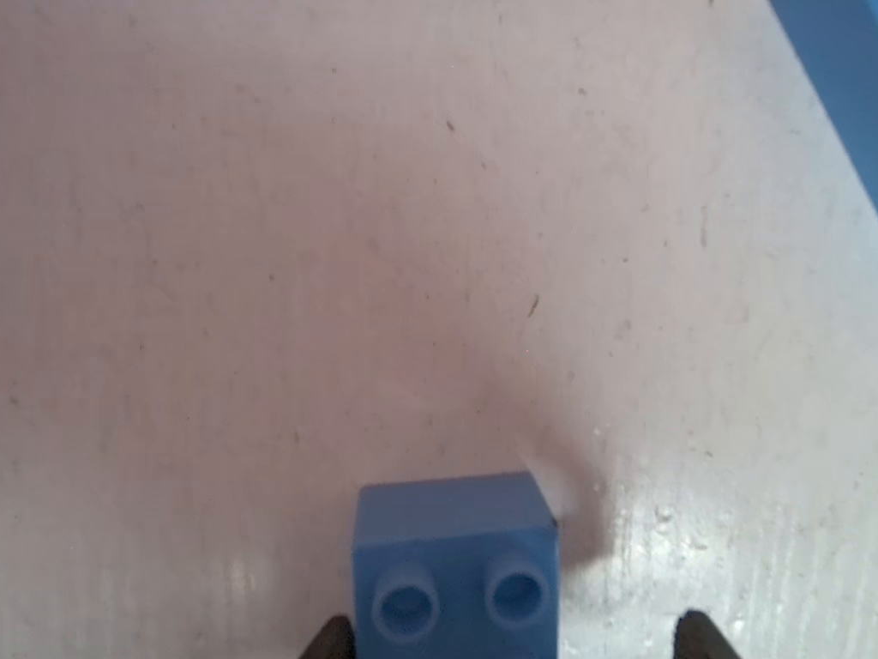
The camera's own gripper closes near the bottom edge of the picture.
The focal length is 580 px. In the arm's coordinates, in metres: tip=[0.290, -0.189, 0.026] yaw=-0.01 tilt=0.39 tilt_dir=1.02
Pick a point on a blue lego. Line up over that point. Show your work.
Blue lego: pixel (453, 541)
Going straight down, the gripper lands at: (505, 653)
Offset right in the image ≈ -0.009 m
Offset up in the image ≈ 0.023 m
Image right, in the arm's axes = (cos(yaw), sin(yaw)) = (cos(-0.01), sin(-0.01)) = (1.000, -0.010)
Image up, in the arm's axes = (-sin(yaw), cos(yaw)) = (0.010, 1.000)
Move = offset right × image right + offset up × image up = -0.009 × (1.000, -0.010) + 0.023 × (0.010, 1.000) = (-0.009, 0.023) m
New position = tip + move = (0.290, -0.189) + (-0.009, 0.023) = (0.281, -0.166) m
Length of the move = √((-0.009)² + 0.023²) = 0.025 m
Lined up already (within 0.02 m)? 0.025 ≥ 0.02, so no
